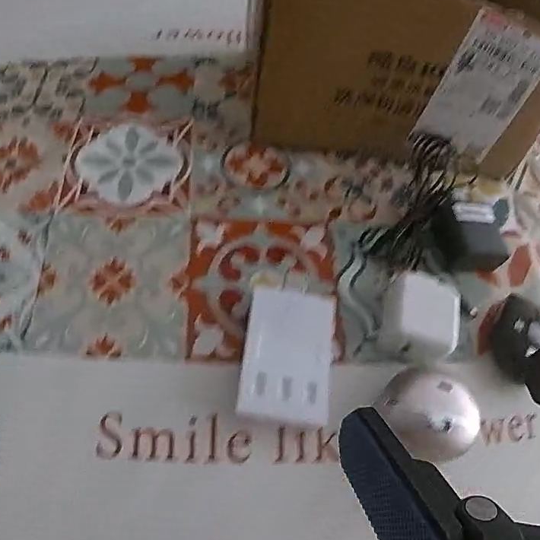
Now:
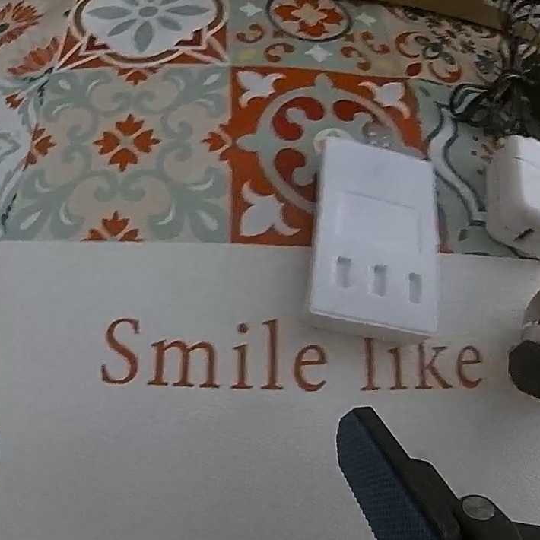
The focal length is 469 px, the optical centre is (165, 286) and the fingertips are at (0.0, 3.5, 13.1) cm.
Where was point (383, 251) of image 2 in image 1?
[290, 368]
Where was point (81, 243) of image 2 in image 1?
[80, 357]
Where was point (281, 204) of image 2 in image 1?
[222, 332]
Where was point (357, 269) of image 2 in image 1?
[271, 381]
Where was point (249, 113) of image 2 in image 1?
[202, 260]
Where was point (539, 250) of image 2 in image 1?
[419, 357]
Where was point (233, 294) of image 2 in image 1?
[187, 396]
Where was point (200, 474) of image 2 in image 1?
[163, 518]
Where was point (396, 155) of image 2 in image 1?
[306, 297]
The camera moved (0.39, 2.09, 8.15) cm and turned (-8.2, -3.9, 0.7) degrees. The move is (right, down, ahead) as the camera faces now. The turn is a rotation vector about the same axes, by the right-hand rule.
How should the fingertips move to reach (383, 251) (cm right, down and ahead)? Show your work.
In image 1: (290, 368)
Lens distortion: too large to triangulate
Estimated depth: about 15.4 cm
Right of the camera: about 7.8 cm
Down from the camera: about -1.2 cm
From the fingertips = (right, down, depth) - fingertips = (7.8, -1.2, 15.4) - (0.0, 3.5, 13.1) = (7.8, -4.7, 2.3) cm
Is that point where the fingertips would close? no
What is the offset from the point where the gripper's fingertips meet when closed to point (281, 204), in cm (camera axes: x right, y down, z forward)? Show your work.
In image 1: (222, 332)
Lens distortion: small
With the camera's turn undone = (222, 332) rotated by (8.2, 3.9, -0.7) degrees = (255, 264)
Disparity in y = 264 - 204 = 60 px
Pixels from centre = 264 - 286 = -22 px
Depth = (focal length * move down - pixels from centre * move ahead) / disparity = (469 * 2.09 - (-22) * 8.15) / 60 = (980.21 - (-179.3)) / 60 = 1159.51 / 60 = 19.3 cm
Right of the camera: about 4.9 cm
Down from the camera: about -3.5 cm
From the fingertips = (right, down, depth) - fingertips = (4.9, -3.5, 19.3) - (0.0, 3.5, 13.1) = (4.9, -7.0, 6.2) cm
Is that point where the fingertips would close? no
